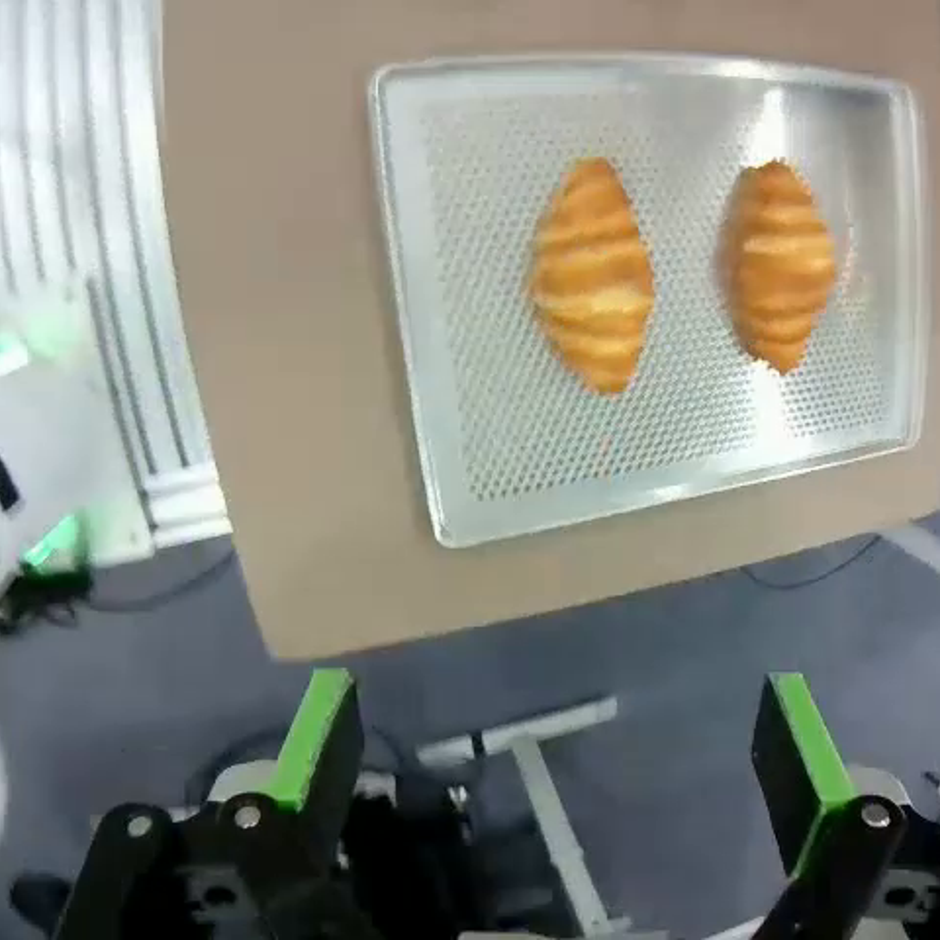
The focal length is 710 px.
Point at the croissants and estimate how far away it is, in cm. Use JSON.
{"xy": [592, 271], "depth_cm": 39.2}
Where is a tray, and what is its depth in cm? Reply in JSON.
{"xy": [461, 296], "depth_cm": 41.9}
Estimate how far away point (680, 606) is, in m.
1.70
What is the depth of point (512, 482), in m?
0.47
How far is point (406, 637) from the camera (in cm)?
48.9
